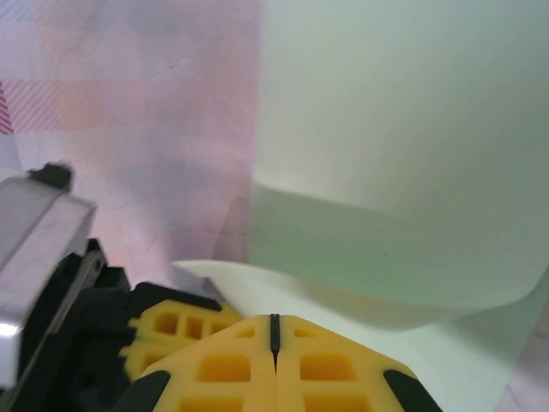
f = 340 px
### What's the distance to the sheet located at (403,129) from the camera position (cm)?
approx. 9 cm

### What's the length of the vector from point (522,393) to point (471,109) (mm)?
approx. 70 mm

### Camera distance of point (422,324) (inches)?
approx. 4 in

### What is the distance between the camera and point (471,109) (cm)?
approx. 8 cm

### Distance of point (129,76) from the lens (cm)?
approx. 19 cm

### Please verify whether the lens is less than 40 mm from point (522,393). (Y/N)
N

